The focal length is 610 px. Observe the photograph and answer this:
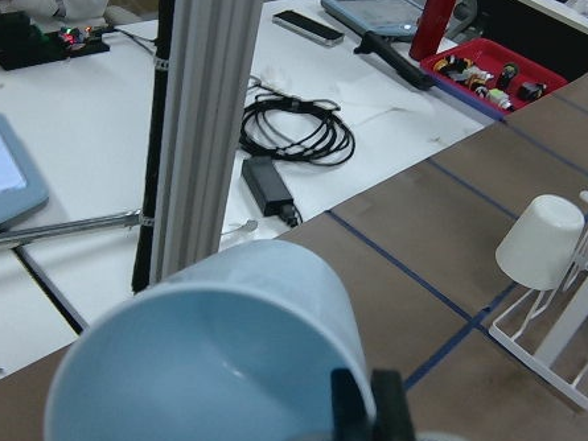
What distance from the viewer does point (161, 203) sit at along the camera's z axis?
545 millimetres

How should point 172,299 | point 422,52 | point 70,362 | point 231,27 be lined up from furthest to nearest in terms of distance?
point 422,52 → point 231,27 → point 172,299 → point 70,362

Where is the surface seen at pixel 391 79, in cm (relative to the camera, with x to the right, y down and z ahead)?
(21.5, -31.0, 132.7)

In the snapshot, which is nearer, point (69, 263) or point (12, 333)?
point (12, 333)

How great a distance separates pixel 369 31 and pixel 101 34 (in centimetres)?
59.6

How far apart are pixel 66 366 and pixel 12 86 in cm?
99.4

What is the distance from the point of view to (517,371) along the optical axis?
67.1 cm

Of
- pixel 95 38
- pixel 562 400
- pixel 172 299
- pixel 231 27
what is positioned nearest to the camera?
pixel 172 299

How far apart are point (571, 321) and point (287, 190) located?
44.0 centimetres

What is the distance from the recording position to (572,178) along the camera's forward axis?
3.316 ft

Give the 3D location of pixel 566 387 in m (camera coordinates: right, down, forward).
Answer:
(0.293, 0.180, 0.656)

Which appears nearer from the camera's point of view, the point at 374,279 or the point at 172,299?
the point at 172,299

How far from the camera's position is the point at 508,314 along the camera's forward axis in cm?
73.2

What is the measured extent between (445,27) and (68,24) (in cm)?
86.0

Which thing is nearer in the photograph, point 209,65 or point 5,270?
point 209,65

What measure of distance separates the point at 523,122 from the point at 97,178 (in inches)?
30.23

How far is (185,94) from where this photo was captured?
466mm

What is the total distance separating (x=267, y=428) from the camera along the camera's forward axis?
0.664 feet

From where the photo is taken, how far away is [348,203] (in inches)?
32.97

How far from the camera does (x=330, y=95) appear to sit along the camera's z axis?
1218mm

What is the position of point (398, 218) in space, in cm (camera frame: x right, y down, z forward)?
(14.3, -0.3, 83.5)

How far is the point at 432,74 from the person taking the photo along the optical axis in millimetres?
1333

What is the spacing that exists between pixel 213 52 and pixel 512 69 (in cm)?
112.9
